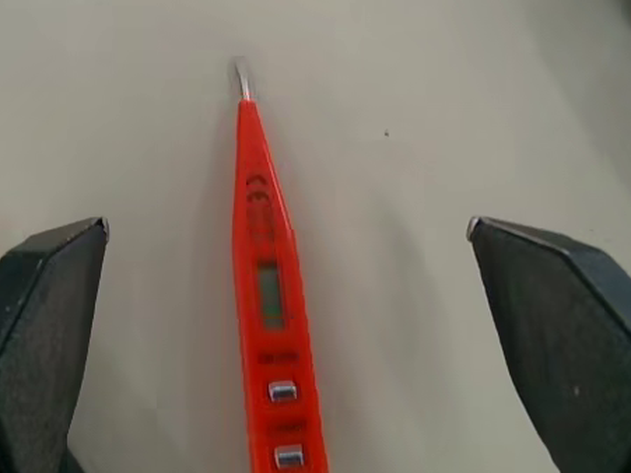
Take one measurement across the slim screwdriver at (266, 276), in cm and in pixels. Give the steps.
Actual size ~ 1.5 cm
Endpoints: (235, 279), (300, 273)
Size in the image = sqrt((300 - 235)**2 + (279 - 273)**2) = 65 px
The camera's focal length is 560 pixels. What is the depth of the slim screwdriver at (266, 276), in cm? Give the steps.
Depth = focal length * actual size / size in the image = 560 * 1.5 / 65 = 12.9 cm
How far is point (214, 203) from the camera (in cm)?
13.8
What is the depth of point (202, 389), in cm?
12.2
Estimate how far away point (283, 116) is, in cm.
14.9
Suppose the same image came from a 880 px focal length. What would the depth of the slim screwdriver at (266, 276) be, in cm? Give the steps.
Depth = focal length * actual size / size in the image = 880 * 1.5 / 65 = 20.3 cm
